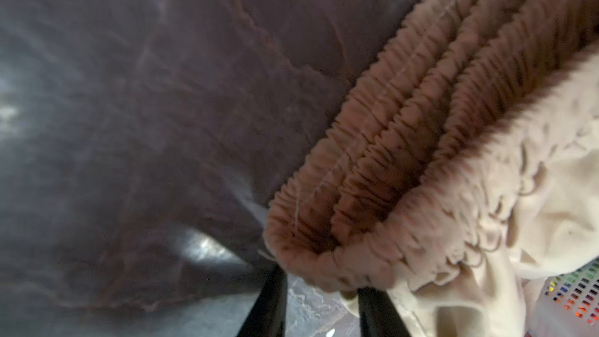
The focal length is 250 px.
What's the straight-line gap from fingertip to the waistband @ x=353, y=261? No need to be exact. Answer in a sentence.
Measured from the fingertips, the waistband @ x=353, y=261 is 3 centimetres away.
